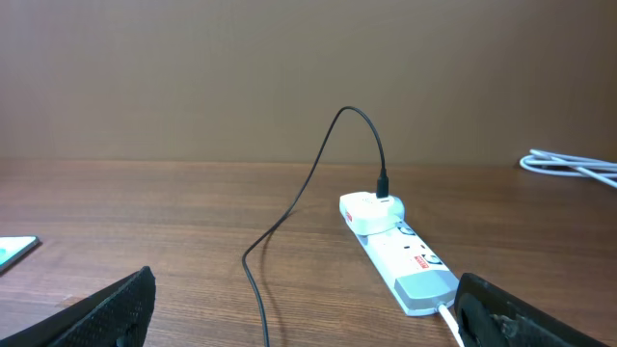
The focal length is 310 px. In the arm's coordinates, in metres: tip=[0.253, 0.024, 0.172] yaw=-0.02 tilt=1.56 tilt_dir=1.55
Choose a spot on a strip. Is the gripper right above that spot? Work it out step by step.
Strip: pixel (400, 252)
Where the gripper would land: below the image
Offset right in the image ≈ 0.096 m
Offset up in the image ≈ 0.202 m
Image right, in the arm's axes = (cos(yaw), sin(yaw)) = (cos(-0.02), sin(-0.02)) = (1.000, -0.020)
Image up, in the arm's axes = (-sin(yaw), cos(yaw)) = (0.020, 1.000)
Move = offset right * image right + offset up * image up = 0.096 * (1.000, -0.020) + 0.202 * (0.020, 1.000) = (0.100, 0.200) m
Target = tip + move = (0.253, 0.024) + (0.100, 0.200) = (0.353, 0.224) m
Length of the move = sqrt(0.100^2 + 0.200^2) = 0.224 m
Lined up (within 0.02 m)? 0.224 >= 0.02, so no
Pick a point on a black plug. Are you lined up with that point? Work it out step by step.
Black plug: pixel (383, 185)
Where the gripper would land: below the image
Offset right in the image ≈ 0.088 m
Offset up in the image ≈ 0.265 m
Image right, in the arm's axes = (cos(yaw), sin(yaw)) = (cos(-0.02), sin(-0.02)) = (1.000, -0.020)
Image up, in the arm's axes = (-sin(yaw), cos(yaw)) = (0.020, 1.000)
Move = offset right * image right + offset up * image up = 0.088 * (1.000, -0.020) + 0.265 * (0.020, 1.000) = (0.093, 0.263) m
Target = tip + move = (0.253, 0.024) + (0.093, 0.263) = (0.346, 0.287) m
Length of the move = sqrt(0.093^2 + 0.263^2) = 0.279 m
Lined up (within 0.02 m)? 0.279 >= 0.02, so no
